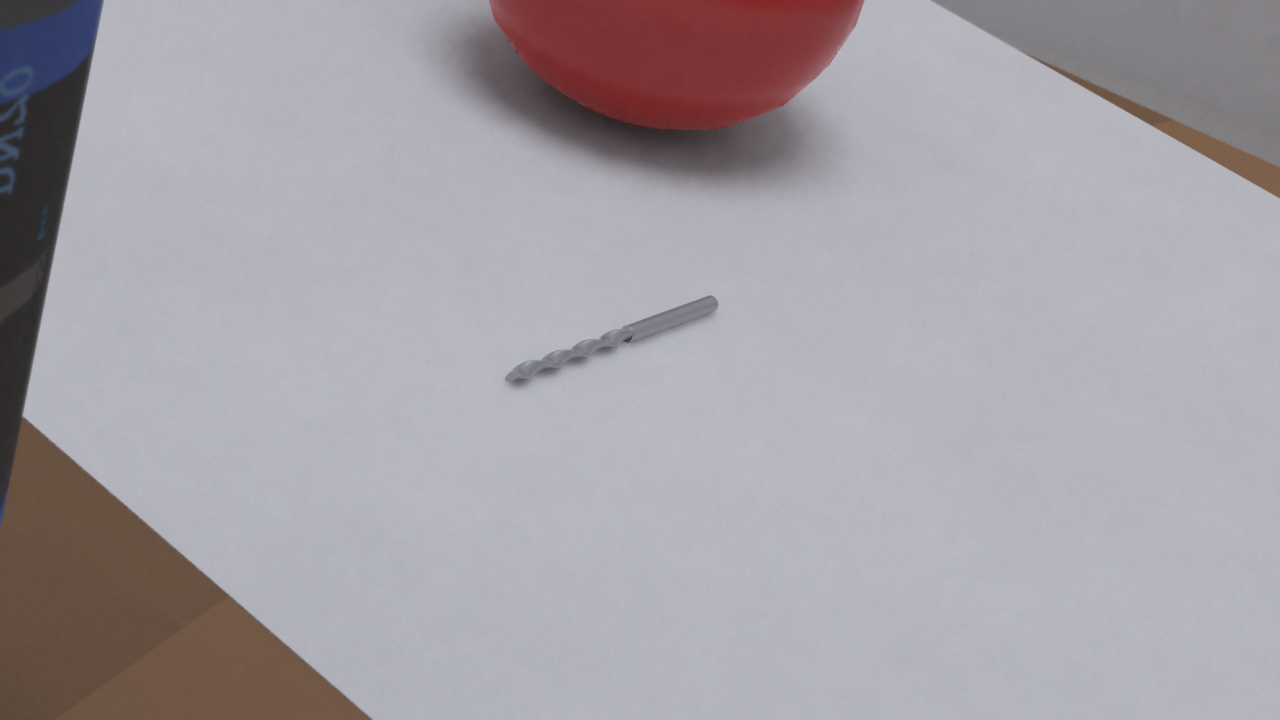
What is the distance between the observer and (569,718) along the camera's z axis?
357mm

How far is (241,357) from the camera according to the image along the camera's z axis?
41.6 centimetres

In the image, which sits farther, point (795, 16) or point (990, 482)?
point (795, 16)

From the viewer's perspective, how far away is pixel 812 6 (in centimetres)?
50.7

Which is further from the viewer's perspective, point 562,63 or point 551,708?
point 562,63

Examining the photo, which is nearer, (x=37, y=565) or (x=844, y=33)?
(x=37, y=565)

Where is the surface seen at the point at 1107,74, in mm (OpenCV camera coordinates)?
(512, -313, 2868)

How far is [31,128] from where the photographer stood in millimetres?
237

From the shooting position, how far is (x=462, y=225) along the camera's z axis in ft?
1.569

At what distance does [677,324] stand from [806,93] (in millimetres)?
132

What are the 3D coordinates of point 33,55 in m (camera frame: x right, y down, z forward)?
(-0.054, -0.027, 0.232)

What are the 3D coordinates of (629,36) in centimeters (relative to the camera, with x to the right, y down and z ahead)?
(-0.2, -6.2, 50.2)

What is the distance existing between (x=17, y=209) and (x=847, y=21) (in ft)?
0.989

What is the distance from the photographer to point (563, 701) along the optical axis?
360 mm

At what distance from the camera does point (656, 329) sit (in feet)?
1.509

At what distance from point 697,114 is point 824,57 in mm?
29

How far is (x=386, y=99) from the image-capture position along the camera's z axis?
51.7 centimetres

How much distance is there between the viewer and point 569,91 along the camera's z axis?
52.3cm

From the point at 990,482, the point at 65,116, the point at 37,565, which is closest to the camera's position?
the point at 65,116

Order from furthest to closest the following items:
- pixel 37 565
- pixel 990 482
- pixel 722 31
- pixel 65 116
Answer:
pixel 722 31 → pixel 990 482 → pixel 37 565 → pixel 65 116

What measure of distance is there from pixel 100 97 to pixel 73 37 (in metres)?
0.250

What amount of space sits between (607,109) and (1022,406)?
106 mm

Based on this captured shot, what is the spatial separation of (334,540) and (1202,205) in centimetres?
27.9
